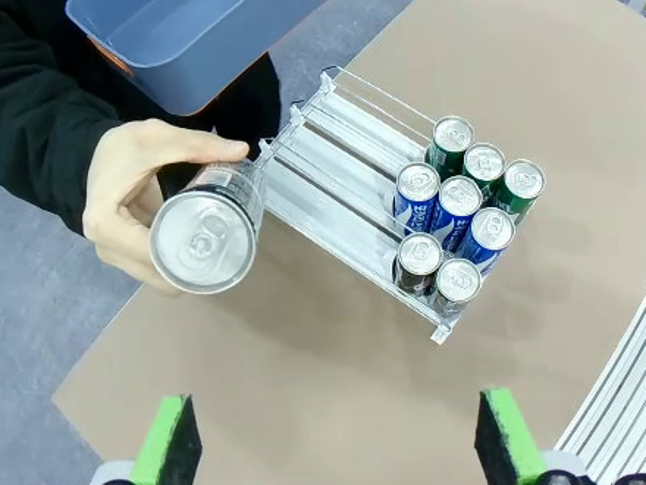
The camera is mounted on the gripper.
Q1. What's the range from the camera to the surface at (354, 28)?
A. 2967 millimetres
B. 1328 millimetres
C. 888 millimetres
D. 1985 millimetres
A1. D

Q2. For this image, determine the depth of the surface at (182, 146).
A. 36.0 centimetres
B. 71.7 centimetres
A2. A

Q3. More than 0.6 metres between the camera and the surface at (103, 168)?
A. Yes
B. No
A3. B

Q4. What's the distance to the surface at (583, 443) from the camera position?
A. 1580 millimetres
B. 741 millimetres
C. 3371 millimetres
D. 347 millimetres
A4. B

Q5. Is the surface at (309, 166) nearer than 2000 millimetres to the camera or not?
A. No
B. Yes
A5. B

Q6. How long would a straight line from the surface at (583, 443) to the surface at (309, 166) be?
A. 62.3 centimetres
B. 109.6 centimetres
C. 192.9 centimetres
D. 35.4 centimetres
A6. A

